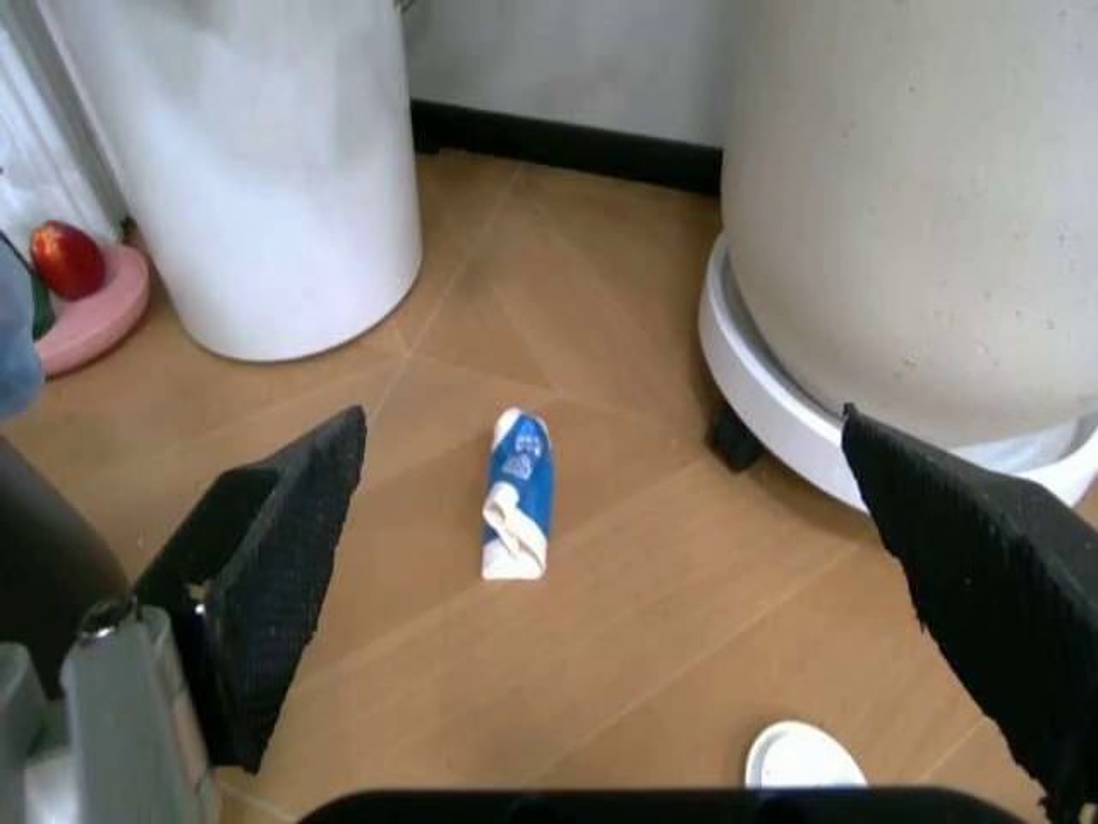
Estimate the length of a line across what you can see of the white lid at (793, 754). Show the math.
Actual size ≈ 8.1 cm
Edges: (747, 754), (850, 754)
Size in pixels = 850 − 747 = 103 px
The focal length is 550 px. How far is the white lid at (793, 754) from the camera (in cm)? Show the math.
Distance from the camera = focal length × actual size ÷ size in pixels = 550 × 8.1 ÷ 103 = 43.3 cm
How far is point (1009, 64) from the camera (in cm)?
30.7
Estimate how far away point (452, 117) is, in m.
1.01
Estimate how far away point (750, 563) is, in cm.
53.5
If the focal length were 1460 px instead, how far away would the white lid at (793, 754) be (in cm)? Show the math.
Distance from the camera = focal length × actual size ÷ size in pixels = 1460 × 8.1 ÷ 103 = 114.8 cm
